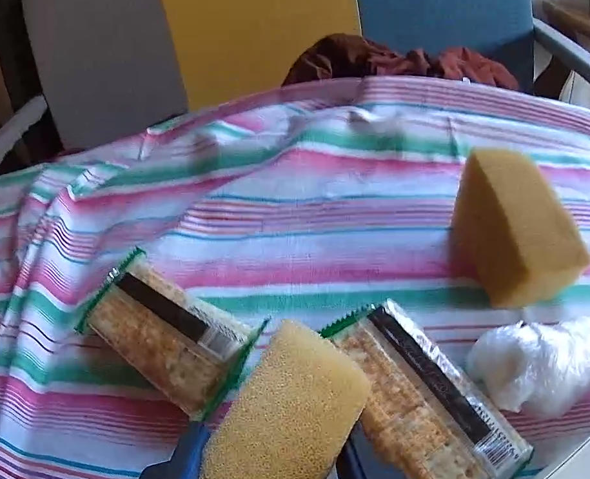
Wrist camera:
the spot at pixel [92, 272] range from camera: 256 millimetres
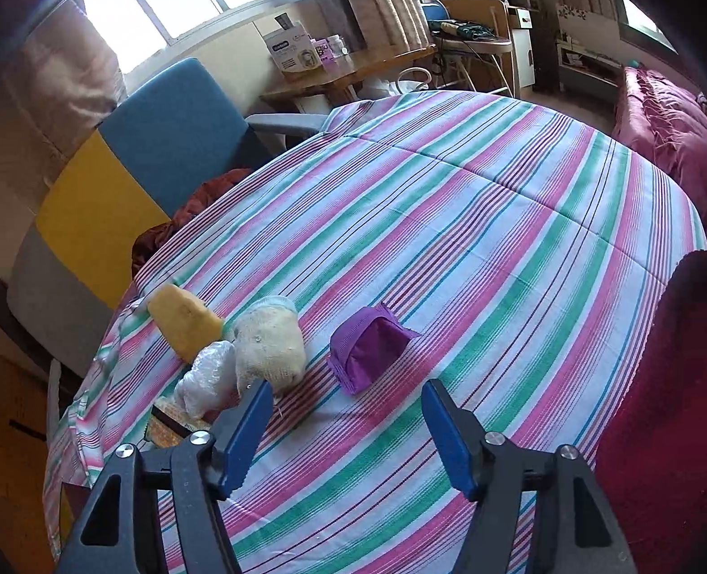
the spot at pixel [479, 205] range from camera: 235 millimetres
